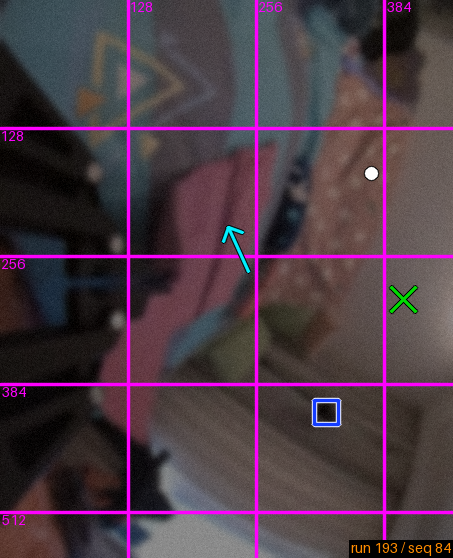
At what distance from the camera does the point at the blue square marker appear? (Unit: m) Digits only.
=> 1.209
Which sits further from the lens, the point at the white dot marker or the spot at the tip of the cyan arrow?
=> point at the white dot marker
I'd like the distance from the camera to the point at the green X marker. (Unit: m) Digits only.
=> 1.332
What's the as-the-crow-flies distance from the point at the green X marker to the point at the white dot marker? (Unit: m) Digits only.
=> 0.902
